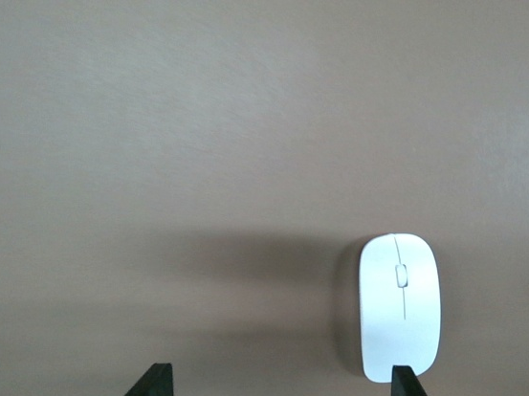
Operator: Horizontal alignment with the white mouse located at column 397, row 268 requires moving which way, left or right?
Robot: right
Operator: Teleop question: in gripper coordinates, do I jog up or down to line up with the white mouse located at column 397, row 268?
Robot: up
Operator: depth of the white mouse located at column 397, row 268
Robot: 10.1 in
